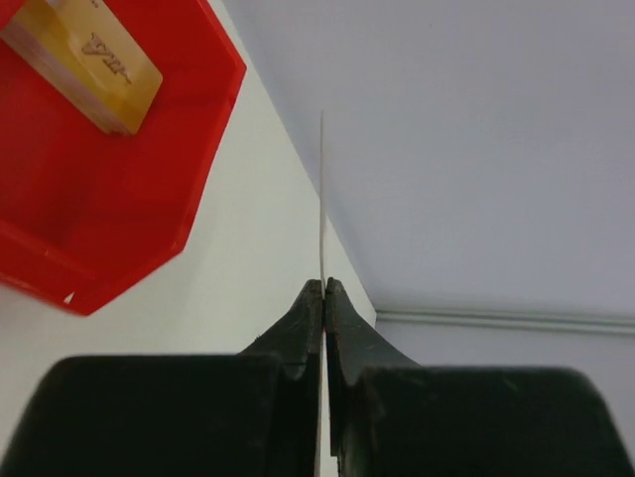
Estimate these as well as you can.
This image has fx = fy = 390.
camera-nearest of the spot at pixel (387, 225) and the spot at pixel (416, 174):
The spot at pixel (416, 174)
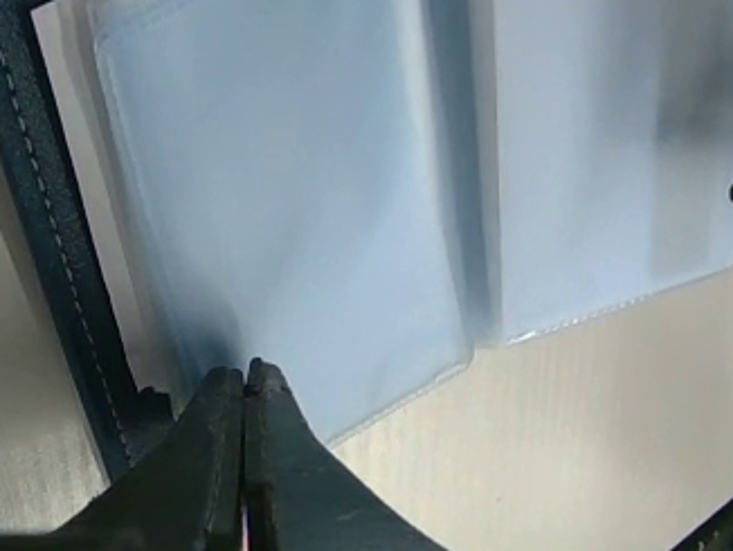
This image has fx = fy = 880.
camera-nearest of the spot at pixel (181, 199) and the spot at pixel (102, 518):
The spot at pixel (102, 518)
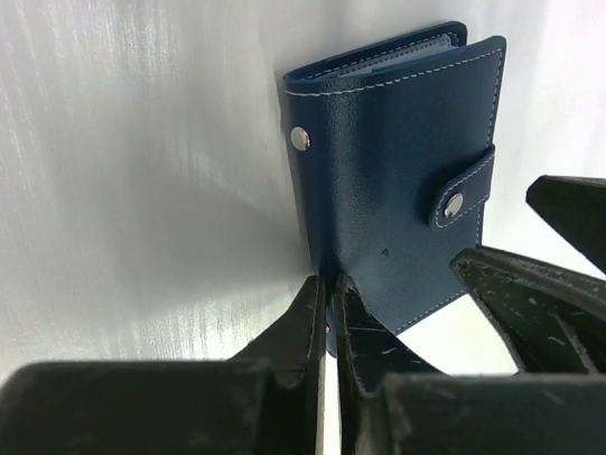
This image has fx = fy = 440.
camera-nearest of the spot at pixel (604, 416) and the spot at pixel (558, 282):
The spot at pixel (604, 416)
